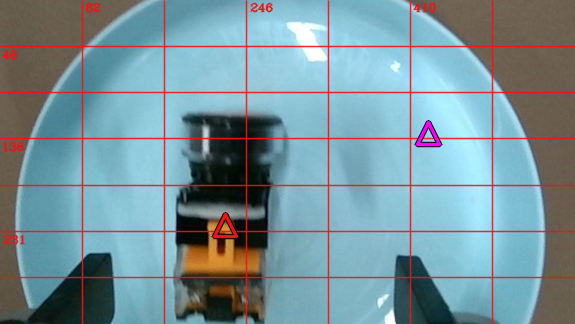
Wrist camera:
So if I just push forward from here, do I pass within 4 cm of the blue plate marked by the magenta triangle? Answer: No
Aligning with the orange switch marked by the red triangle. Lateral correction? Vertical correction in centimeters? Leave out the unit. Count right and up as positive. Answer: (-0.8, 2.4)
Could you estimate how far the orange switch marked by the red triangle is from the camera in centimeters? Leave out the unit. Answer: 15.1
